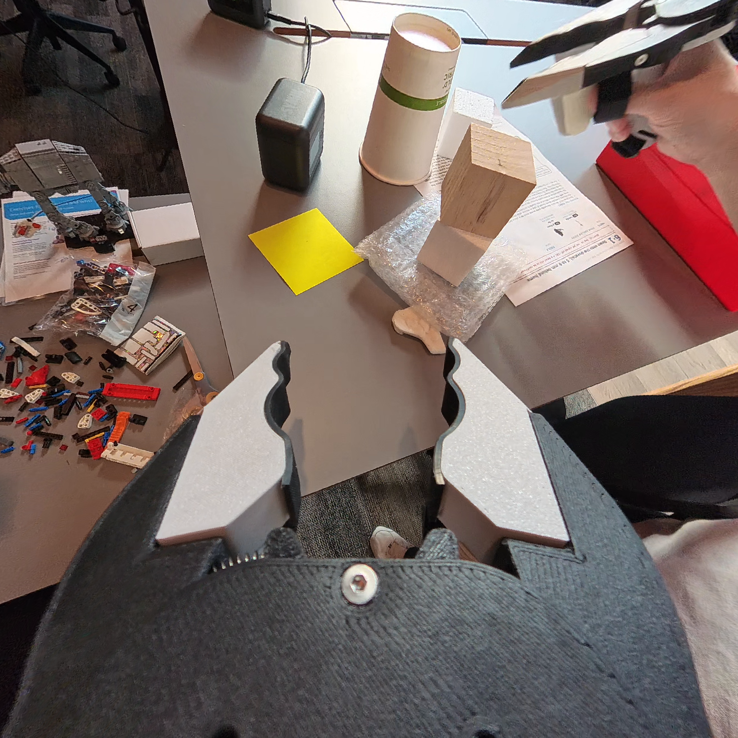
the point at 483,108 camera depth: 35cm.
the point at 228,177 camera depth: 31cm.
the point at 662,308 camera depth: 34cm.
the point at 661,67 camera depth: 25cm.
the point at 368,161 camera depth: 34cm.
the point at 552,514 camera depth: 6cm.
